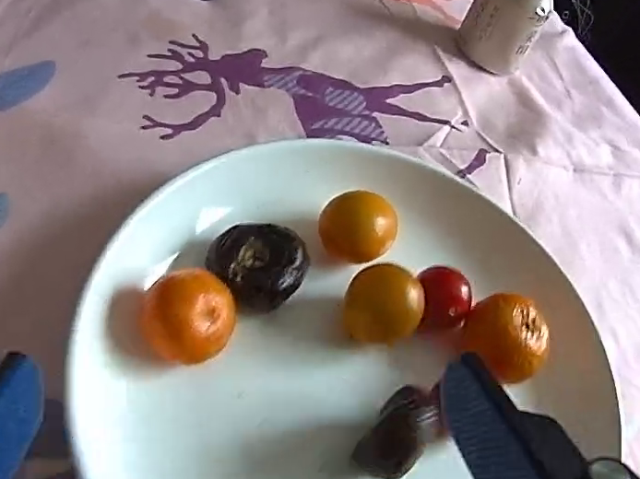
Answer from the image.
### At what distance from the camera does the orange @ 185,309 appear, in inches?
8.4 in.

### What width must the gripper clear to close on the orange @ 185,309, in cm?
3.8 cm.

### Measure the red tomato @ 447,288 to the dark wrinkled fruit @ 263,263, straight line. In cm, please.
8.7 cm.

